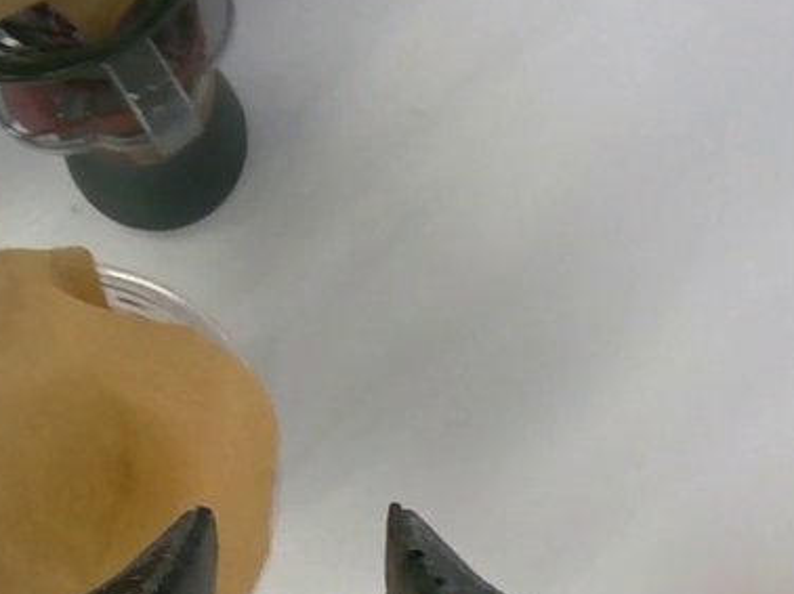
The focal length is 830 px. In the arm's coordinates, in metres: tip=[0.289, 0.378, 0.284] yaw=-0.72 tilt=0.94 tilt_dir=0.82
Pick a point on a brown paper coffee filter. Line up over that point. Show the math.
Brown paper coffee filter: pixel (24, 429)
Where the gripper would land: (287, 490)
Offset right in the picture ≈ -0.062 m
Offset up in the picture ≈ 0.020 m
Picture right, in the arm's axes = (cos(yaw), sin(yaw)) = (cos(-0.72), sin(-0.72)) = (0.752, -0.659)
Picture up, in the arm's axes = (-sin(yaw), cos(yaw)) = (0.659, 0.752)
Move = offset right * picture right + offset up * picture up = -0.062 * (0.752, -0.659) + 0.020 * (0.659, 0.752) = (-0.033, 0.056) m
Target = tip + move = (0.289, 0.378) + (-0.033, 0.056) = (0.256, 0.434) m
Length of the move = sqrt((-0.033)^2 + 0.056^2) = 0.065 m
Lined up to begin with (within 0.02 m)? 0.065 >= 0.02, so no
